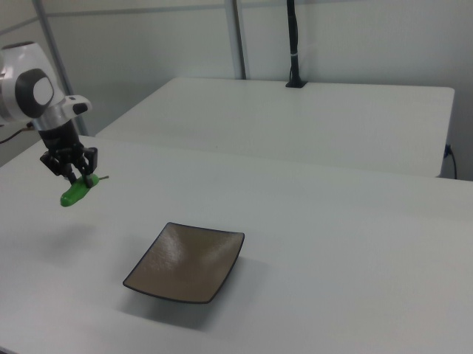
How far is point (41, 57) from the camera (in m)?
0.91
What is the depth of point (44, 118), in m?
0.95
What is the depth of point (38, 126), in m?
0.96
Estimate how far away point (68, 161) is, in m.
1.05
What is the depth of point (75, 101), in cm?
98.8
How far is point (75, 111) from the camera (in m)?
0.99
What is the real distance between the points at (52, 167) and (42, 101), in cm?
23.8
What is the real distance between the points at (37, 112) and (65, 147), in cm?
14.9
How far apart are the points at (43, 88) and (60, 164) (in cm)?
22.7
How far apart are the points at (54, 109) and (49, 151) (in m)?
0.13
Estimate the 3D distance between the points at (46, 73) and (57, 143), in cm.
15.6
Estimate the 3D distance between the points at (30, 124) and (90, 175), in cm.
18.3
